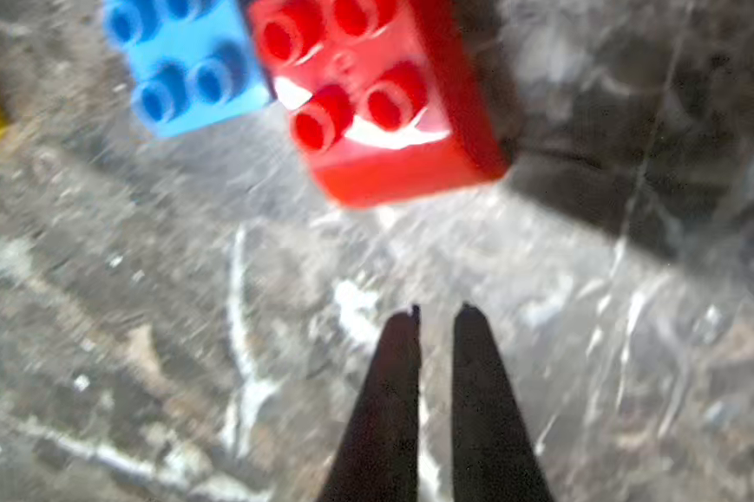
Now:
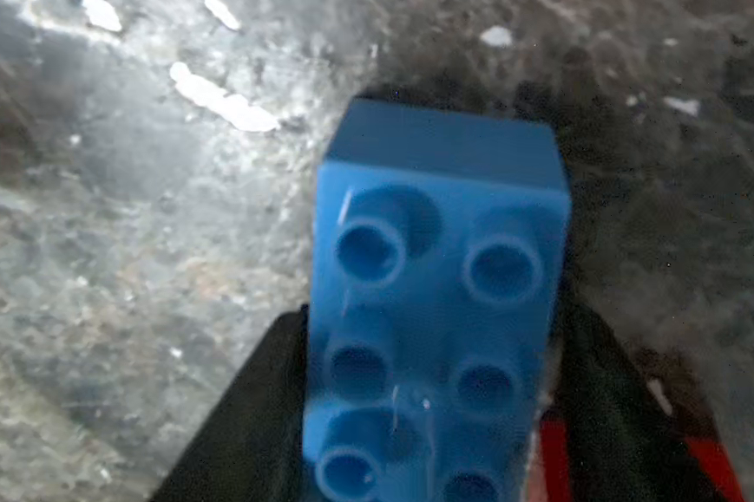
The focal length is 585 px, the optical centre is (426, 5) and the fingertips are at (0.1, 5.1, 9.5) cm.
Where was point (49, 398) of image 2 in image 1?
[84, 160]
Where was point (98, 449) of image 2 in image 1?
[120, 187]
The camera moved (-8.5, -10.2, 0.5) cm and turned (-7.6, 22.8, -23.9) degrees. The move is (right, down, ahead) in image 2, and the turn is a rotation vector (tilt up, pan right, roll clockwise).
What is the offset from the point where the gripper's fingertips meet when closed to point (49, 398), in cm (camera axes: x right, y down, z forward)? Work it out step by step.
In image 1: (84, 160)
Lens distortion: small
Without the rotation = (84, 160) rotated by (7.6, -22.8, 23.9) degrees = (-377, -148)
Parallax in y = -148 - 398 = -546 px
Pixels from centre = -148 - 5 = -153 px
Depth = (focal length · move down - pixels from centre · move ahead) / parallax = (585 · (-10.2) - (-153) · 0.5) / (-546) = (-5967 - (-76.5)) / (-546) = -5890.5 / (-546) = 10.8 cm
Right of the camera ≈ -7.0 cm
Down from the camera ≈ 6.8 cm
Offset = (right, down, depth) - fingertips = (-7.0, 6.8, 10.8) - (0.1, 5.1, 9.5) = (-7.1, 1.7, 1.3) cm
Between the fingers? no
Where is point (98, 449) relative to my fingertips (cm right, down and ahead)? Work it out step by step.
In image 1: (120, 187)
Lens distortion: small
Without the rotation = (120, 187) rotated by (7.6, -22.8, 23.9) degrees = (-321, -89)
Parallax in y = -89 - 449 = -538 px
Pixels from centre = -89 - 5 = -94 px
Depth = (focal length · move down - pixels from centre · move ahead) / parallax = (585 · (-10.2) - (-94) · 0.5) / (-538) = (-5967 - (-47)) / (-538) = -5920 / (-538) = 11.0 cm
Right of the camera ≈ -6.2 cm
Down from the camera ≈ 7.8 cm
Offset = (right, down, depth) - fingertips = (-6.2, 7.8, 11.0) - (0.1, 5.1, 9.5) = (-6.3, 2.7, 1.5) cm
Between the fingers? no
